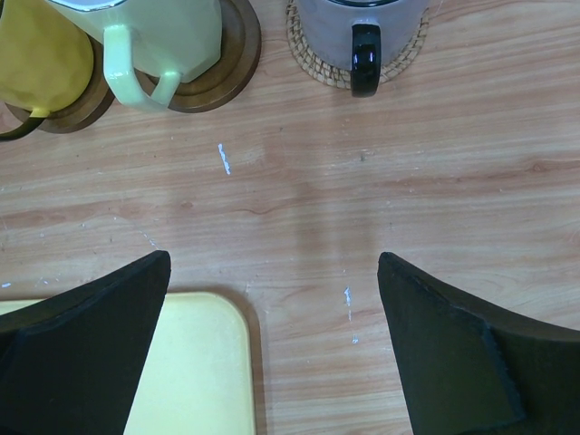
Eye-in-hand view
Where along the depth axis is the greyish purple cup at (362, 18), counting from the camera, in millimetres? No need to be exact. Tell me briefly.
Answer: 185 millimetres or so.
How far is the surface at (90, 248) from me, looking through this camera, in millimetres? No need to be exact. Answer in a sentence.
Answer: The depth is 292 millimetres.
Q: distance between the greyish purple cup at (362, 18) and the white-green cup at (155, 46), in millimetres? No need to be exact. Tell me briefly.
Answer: Somewhere around 119 millimetres.
